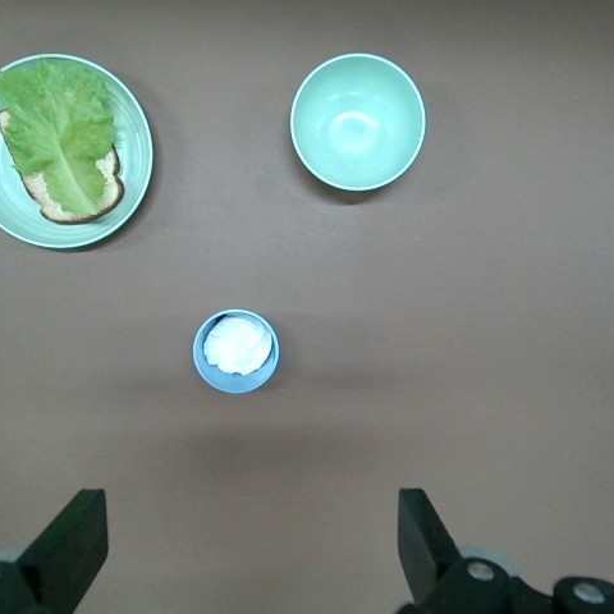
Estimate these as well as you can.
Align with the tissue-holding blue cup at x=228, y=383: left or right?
Left.
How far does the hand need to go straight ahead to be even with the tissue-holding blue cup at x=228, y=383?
368 mm.
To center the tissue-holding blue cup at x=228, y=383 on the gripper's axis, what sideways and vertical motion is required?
52 mm to the left; 46 mm down.
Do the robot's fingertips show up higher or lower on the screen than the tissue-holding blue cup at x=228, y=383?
Lower.
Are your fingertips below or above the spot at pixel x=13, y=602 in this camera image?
Above.
